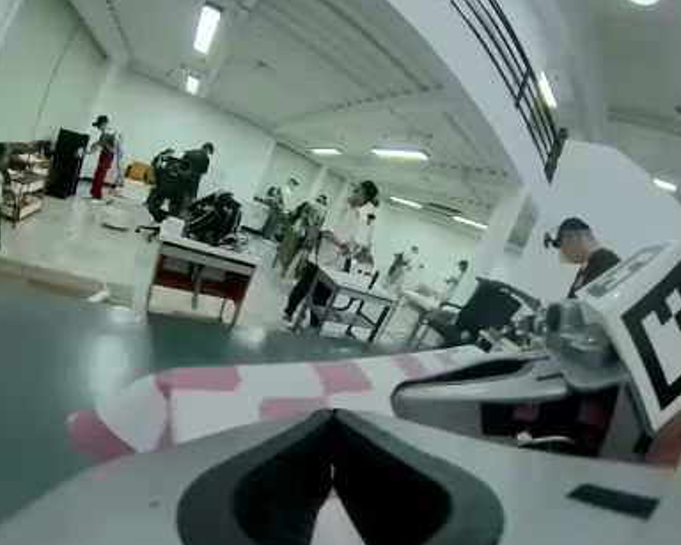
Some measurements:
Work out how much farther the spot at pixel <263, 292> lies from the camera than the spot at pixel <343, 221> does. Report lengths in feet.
3.0ft.
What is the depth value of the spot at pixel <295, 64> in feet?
9.8ft.
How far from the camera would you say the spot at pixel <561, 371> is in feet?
0.4ft.
